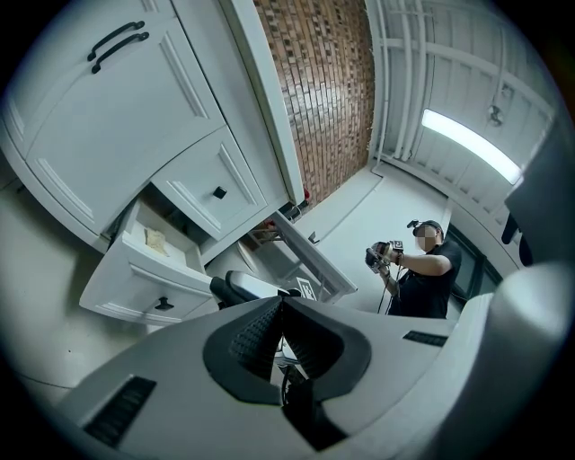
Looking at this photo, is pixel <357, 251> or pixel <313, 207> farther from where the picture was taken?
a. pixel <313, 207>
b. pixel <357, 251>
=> a.
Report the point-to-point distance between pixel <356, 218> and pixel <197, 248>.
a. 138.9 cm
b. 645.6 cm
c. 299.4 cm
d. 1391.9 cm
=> a.
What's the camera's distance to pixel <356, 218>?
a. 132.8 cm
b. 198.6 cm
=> a.
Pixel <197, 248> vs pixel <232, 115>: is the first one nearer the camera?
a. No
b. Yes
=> a.
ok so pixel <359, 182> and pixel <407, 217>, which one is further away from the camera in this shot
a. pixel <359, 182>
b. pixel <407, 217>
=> a.
